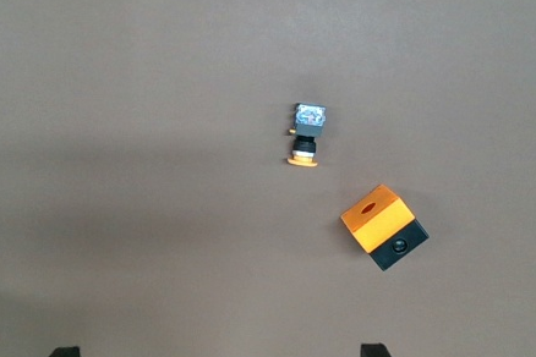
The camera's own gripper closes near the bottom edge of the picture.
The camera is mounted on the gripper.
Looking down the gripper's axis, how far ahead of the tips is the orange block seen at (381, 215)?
40.0 cm.

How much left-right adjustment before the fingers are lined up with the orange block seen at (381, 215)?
Estimate: 16.8 cm right.

